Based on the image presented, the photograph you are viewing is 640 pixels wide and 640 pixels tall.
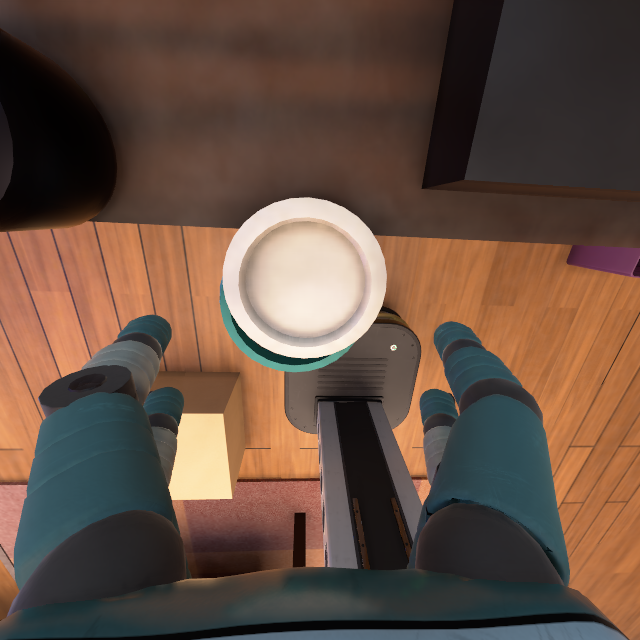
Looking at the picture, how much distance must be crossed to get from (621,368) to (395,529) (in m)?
1.420

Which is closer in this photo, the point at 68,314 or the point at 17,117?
the point at 17,117

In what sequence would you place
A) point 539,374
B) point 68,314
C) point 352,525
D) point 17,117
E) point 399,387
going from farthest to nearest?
point 539,374
point 68,314
point 399,387
point 352,525
point 17,117

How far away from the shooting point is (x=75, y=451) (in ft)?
0.153

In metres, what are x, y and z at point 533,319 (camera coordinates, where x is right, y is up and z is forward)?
(0.880, 0.002, 1.092)

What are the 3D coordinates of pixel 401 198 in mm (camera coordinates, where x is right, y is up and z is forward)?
(53, 79, 173)

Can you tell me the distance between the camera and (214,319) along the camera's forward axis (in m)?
1.021

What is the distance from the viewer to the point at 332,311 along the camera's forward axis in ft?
0.579

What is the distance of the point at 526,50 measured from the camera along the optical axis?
108 millimetres

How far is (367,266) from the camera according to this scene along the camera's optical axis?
0.158m

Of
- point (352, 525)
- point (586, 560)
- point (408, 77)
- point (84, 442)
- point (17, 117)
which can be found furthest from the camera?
point (586, 560)

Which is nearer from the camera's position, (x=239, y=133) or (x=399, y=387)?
(x=239, y=133)

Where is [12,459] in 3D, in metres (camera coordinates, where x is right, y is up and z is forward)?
(-1.422, -0.645, 1.224)

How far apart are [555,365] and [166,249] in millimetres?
1668

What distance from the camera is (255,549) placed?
5.030ft

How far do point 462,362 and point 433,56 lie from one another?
0.172m

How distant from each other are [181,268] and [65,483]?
3.381 feet

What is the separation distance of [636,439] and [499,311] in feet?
3.889

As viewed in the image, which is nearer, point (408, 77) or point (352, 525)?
point (408, 77)

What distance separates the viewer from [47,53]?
13.8 cm

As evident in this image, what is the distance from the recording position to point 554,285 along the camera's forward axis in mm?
1040

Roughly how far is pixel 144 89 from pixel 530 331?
1.388 meters

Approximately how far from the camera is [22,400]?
1111mm
